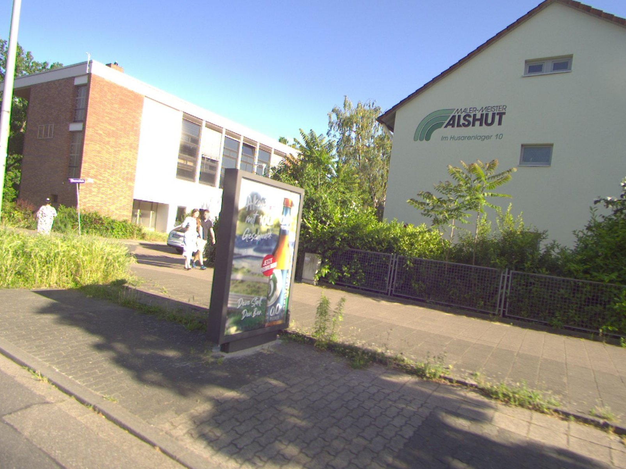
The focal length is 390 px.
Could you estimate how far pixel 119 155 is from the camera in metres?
26.8

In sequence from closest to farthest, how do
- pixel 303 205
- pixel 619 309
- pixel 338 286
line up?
pixel 303 205 < pixel 619 309 < pixel 338 286

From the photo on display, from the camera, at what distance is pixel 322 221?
34.4 ft

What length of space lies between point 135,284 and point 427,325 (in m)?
5.50

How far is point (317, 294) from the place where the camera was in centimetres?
873

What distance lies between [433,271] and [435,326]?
2324mm

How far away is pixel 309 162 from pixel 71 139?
21.9 metres

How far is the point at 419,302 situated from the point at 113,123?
2494 centimetres

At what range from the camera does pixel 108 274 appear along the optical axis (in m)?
7.49

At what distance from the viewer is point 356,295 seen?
916 cm

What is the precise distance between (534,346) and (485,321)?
1.75 meters

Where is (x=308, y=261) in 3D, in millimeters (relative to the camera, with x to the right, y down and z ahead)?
(-103, 685, 10187)

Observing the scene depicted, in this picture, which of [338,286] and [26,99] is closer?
[338,286]

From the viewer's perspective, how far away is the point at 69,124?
85.9ft

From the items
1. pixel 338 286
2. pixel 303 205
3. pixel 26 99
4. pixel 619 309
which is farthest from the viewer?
pixel 26 99

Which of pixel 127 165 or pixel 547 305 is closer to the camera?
pixel 547 305

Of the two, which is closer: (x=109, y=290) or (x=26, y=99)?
(x=109, y=290)

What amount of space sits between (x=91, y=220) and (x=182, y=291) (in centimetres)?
1688

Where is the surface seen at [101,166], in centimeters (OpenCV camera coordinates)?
(-1366, -424, 2596)

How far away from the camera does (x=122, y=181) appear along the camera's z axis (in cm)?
2715

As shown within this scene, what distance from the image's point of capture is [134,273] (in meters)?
9.07

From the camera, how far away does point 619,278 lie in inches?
272

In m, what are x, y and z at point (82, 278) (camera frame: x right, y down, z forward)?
(-4.10, 0.76, 7.09)
